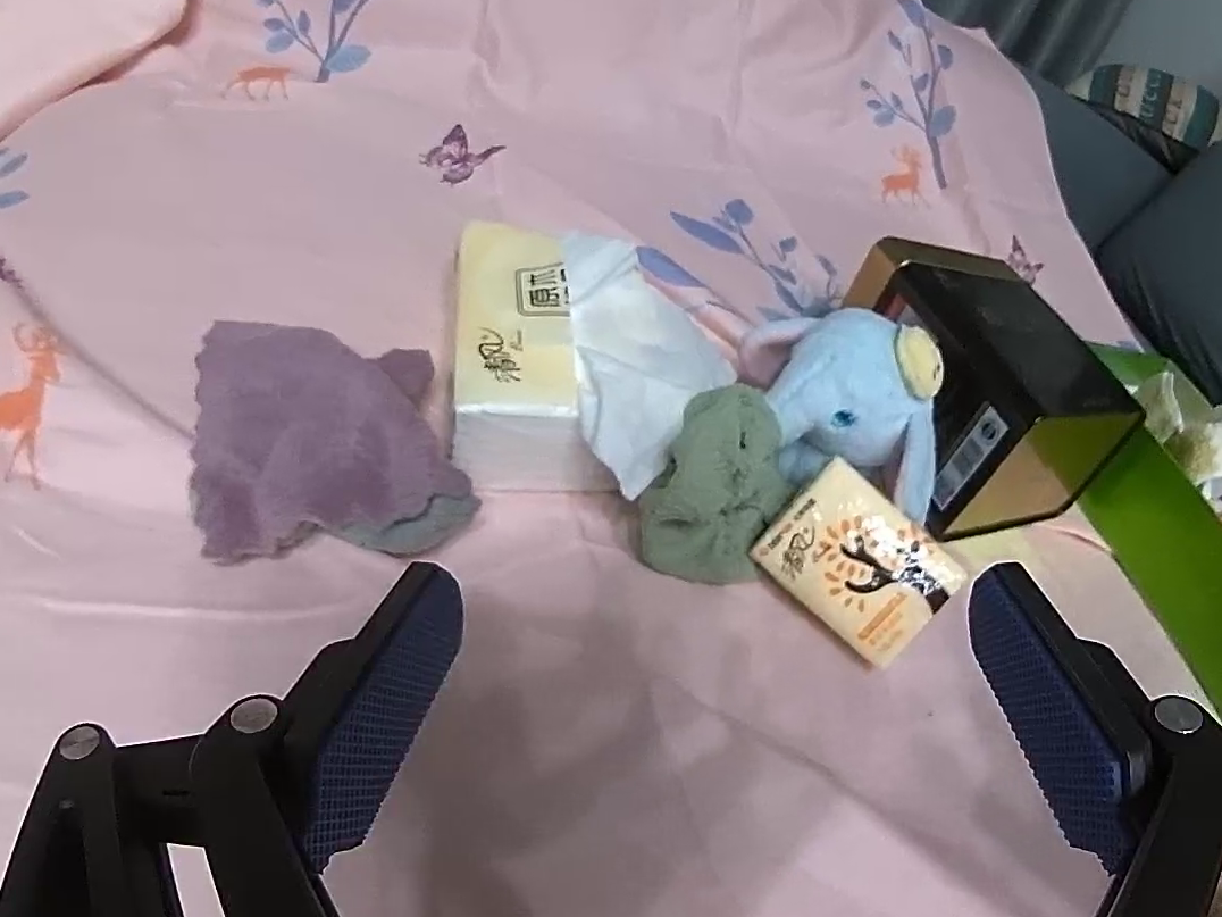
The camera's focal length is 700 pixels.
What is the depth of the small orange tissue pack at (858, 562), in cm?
27.1
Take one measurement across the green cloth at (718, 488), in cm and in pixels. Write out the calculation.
Real span ~ 7.8 cm
Endpoints: (679, 577), (761, 392)
Span in the image = sqrt((761 - 679)**2 + (577 - 392)**2) = 202 px
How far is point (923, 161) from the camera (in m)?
0.68
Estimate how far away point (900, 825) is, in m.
0.21
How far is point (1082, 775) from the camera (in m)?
0.07
